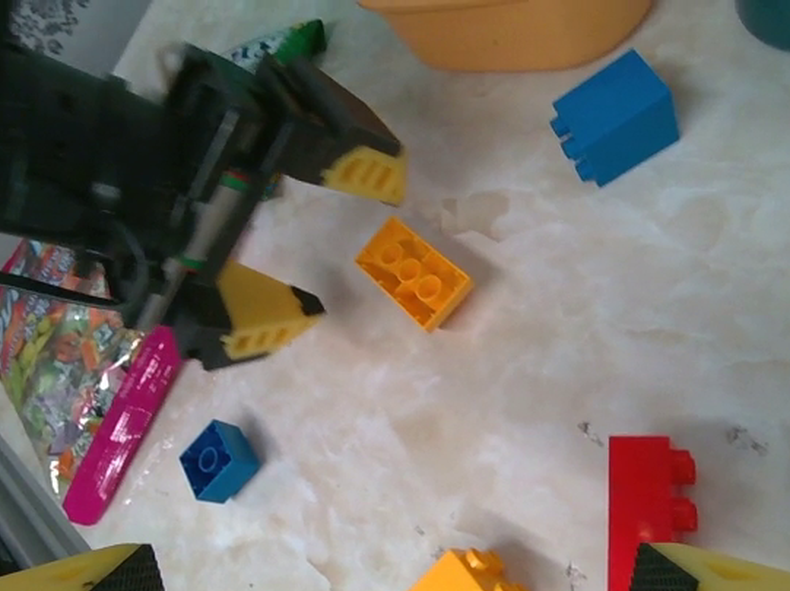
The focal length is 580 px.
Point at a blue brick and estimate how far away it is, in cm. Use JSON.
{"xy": [616, 120], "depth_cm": 23.4}
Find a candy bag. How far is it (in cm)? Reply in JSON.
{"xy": [81, 378], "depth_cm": 38.0}
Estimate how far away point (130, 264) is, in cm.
21.1
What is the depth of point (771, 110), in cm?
23.2
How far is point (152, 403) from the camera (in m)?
0.371
